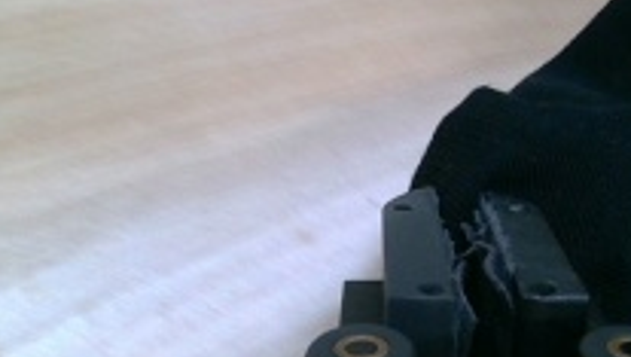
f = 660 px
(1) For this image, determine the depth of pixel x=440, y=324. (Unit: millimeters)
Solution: 79
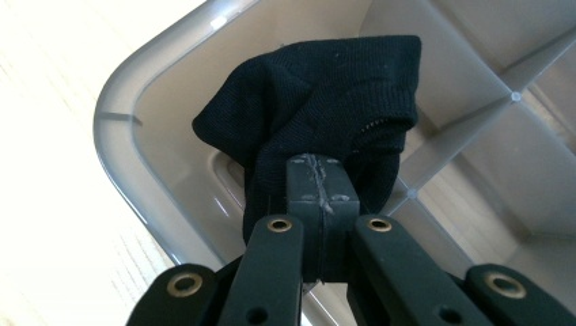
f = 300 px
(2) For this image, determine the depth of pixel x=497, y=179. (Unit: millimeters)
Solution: 158
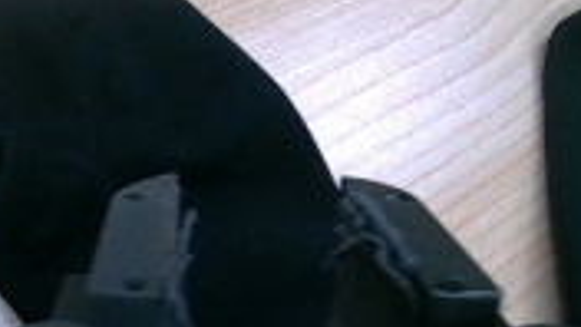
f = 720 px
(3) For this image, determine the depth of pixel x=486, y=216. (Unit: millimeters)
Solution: 200
